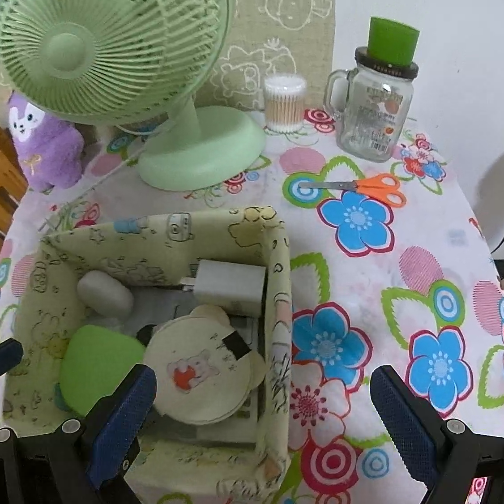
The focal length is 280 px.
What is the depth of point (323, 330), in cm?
23.2
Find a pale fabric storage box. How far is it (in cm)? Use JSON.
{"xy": [166, 250], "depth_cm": 18.4}
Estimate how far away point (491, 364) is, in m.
0.204
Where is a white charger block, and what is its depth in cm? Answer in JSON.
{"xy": [233, 287], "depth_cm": 17.9}
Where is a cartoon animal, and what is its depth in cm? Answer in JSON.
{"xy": [191, 372], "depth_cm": 17.0}
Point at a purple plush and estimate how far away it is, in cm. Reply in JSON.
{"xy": [49, 145], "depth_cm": 26.4}
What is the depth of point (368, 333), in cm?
22.8
